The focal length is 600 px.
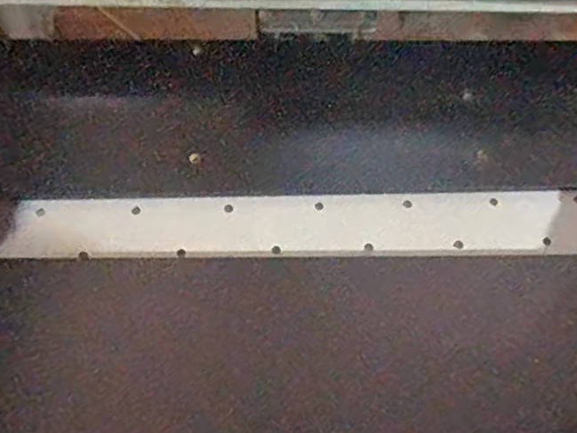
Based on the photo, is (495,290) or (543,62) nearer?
(495,290)

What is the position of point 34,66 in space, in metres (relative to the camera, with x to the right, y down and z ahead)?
(-0.299, -0.177, 0.691)

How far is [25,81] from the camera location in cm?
69.0

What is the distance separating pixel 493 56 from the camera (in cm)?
70.0

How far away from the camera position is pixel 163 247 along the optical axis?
0.632 meters

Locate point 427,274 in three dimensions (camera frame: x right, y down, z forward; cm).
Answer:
(14.9, 6.1, 64.9)

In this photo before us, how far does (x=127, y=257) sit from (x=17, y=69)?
268mm

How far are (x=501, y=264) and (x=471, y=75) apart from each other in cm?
23.1

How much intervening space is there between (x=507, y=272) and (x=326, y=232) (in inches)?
7.64

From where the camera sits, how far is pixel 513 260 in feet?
2.085

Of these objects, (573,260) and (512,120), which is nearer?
(573,260)

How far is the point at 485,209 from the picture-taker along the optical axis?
67.2 centimetres

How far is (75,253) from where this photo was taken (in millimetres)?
623

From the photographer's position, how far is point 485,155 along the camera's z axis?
0.701 metres

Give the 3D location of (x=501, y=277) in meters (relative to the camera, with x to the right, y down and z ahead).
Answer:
(0.224, 0.063, 0.633)

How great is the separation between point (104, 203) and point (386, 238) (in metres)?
0.309

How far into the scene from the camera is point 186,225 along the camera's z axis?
0.645 meters

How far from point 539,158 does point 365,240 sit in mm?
228

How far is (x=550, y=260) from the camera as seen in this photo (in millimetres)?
628

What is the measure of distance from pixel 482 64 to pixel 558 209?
191mm
